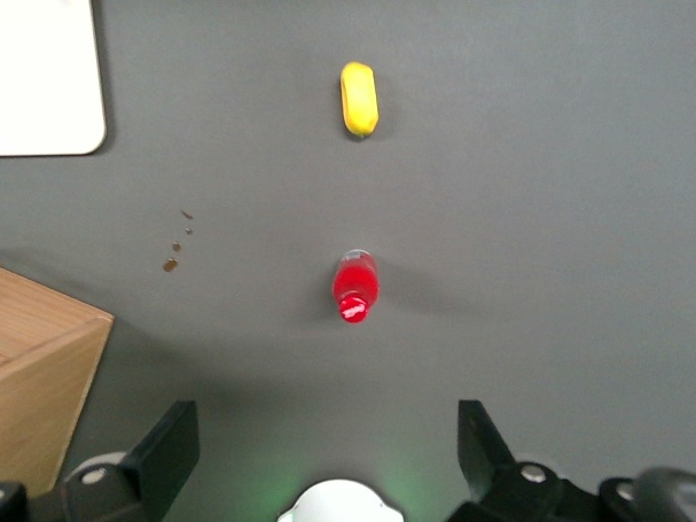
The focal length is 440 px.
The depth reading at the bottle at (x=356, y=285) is 0.45 metres.
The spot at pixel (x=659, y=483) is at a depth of 0.18 metres.
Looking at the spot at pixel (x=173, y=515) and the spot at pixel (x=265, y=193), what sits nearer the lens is the spot at pixel (x=265, y=193).
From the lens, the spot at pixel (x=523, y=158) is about 0.57 metres away.
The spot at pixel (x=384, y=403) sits 0.64 metres from the camera.
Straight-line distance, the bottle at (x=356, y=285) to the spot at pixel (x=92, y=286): 0.40 metres.
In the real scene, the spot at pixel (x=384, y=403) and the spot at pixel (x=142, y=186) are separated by 0.45 metres, point to point.
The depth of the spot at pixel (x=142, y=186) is 0.59 metres.
